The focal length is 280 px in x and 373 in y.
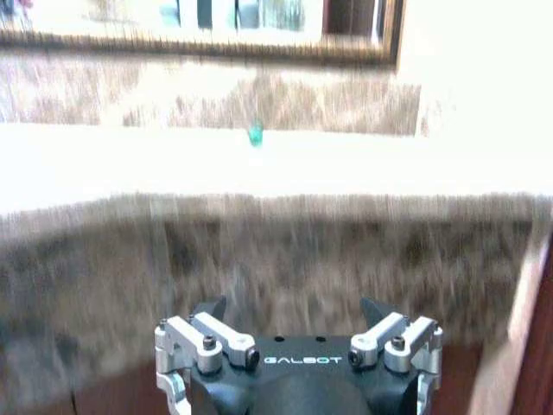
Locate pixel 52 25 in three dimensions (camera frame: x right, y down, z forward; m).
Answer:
(-0.463, -0.287, 0.573)

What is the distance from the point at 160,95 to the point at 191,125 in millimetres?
81

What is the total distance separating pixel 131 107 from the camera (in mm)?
625

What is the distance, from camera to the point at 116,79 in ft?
2.001

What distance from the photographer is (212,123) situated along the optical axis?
0.645 metres

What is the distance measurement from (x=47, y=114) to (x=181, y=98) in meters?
0.291

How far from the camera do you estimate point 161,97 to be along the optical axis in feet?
2.051

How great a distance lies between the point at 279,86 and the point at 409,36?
12.15 inches

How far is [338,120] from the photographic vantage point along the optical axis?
664 mm

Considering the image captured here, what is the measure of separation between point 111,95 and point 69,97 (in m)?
0.089

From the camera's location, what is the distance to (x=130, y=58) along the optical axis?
1.977 feet

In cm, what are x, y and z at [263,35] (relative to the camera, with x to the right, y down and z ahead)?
(-3.6, -29.0, 61.3)

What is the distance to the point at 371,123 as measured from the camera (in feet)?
2.206

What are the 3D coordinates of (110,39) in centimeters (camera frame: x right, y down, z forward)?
(-35.4, -27.2, 58.6)

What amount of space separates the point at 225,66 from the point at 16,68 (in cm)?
43.1

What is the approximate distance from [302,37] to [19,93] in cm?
61.2

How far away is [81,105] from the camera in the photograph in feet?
2.017

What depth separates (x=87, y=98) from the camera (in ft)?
2.012
